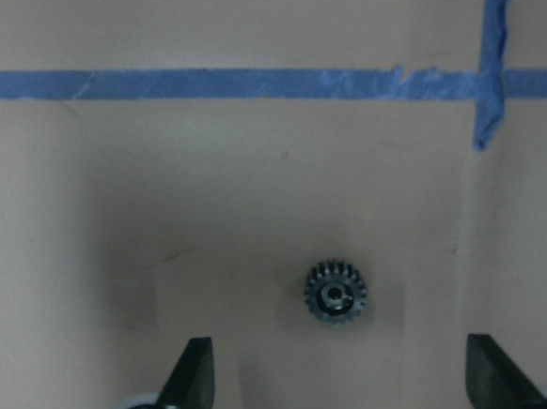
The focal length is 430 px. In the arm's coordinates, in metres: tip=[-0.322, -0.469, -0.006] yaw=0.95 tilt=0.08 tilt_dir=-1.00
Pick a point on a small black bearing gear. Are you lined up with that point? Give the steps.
Small black bearing gear: pixel (335, 288)
Spot straight below the gripper: (336, 344)
Offset right in the picture ≈ -0.001 m
Offset up in the picture ≈ 0.024 m
Picture right, in the arm's axes = (cos(yaw), sin(yaw)) = (cos(0.95), sin(0.95)) = (0.582, 0.813)
Picture up, in the arm's axes = (-sin(yaw), cos(yaw)) = (-0.813, 0.582)
Move = offset right × picture right + offset up × picture up = -0.001 × (0.582, 0.813) + 0.024 × (-0.813, 0.582) = (-0.020, 0.013) m
Target = tip + move = (-0.322, -0.469) + (-0.020, 0.013) = (-0.342, -0.456) m
Length of the move = √((-0.020)² + 0.013²) = 0.024 m
Lined up (within 0.02 m)? 0.024 ≥ 0.02, so no
